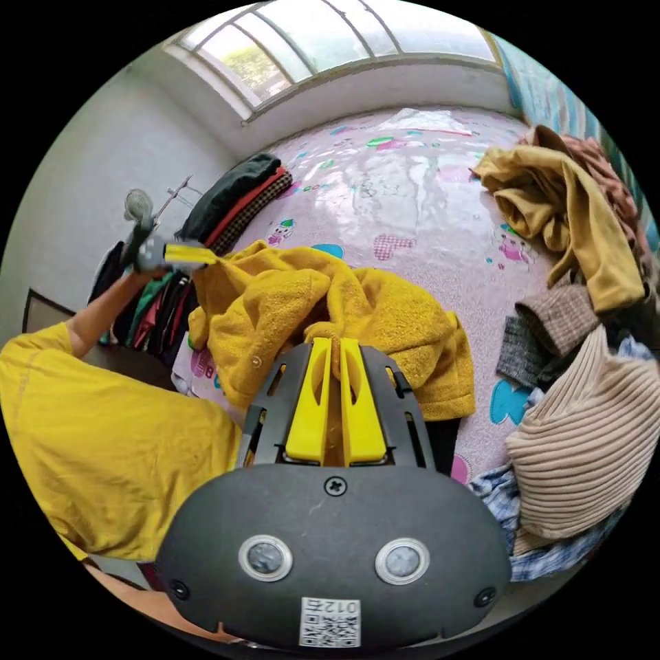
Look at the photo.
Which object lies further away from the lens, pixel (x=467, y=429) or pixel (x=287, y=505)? pixel (x=467, y=429)
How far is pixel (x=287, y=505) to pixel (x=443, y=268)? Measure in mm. 417 mm
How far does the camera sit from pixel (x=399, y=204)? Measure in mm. 426 mm
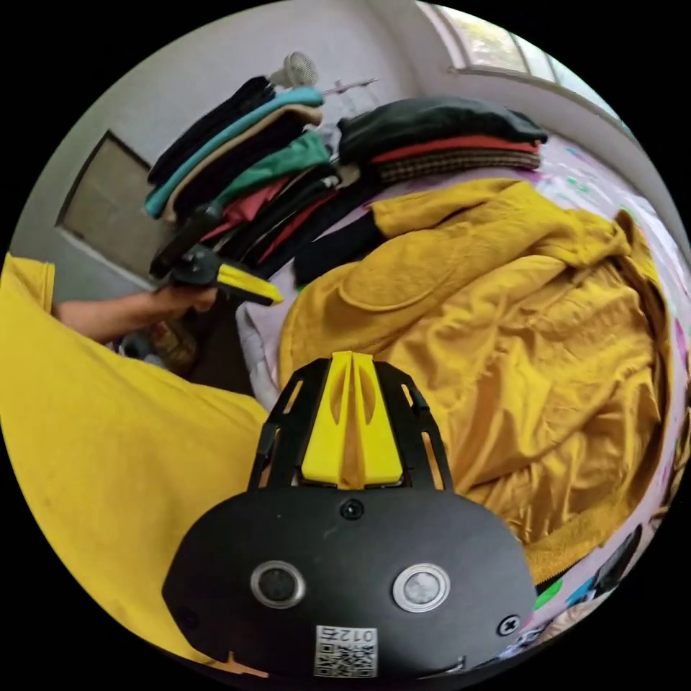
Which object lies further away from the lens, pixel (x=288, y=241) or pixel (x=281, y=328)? pixel (x=288, y=241)
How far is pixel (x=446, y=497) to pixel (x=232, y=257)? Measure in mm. 562 mm
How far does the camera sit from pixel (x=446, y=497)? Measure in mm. 44 mm
